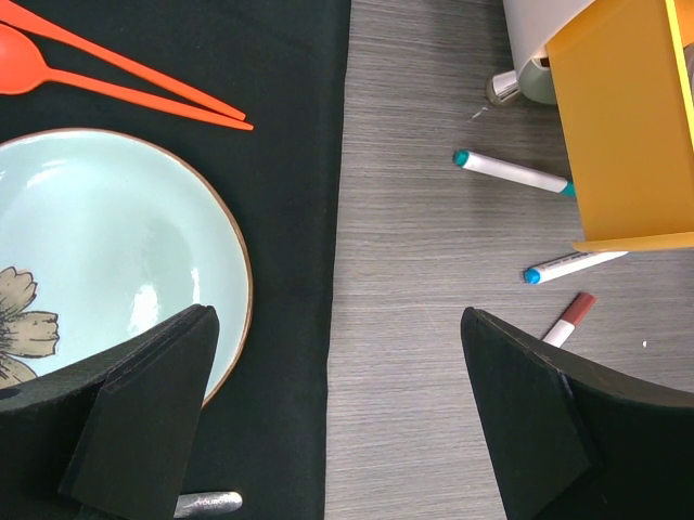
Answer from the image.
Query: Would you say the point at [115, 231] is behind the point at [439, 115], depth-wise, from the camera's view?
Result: No.
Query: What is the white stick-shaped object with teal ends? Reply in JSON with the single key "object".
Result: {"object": "marker"}
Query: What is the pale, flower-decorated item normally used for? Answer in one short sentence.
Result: It is normally used for serving food.
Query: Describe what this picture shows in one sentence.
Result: Seen from above between two dark gripper fingers, a grey wood-grain table holds a dark cloth with a pale plate and orange utensils on the left, and some markers near a yellow box-like object on the right.
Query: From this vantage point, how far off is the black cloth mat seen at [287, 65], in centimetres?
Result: 29.7 cm.
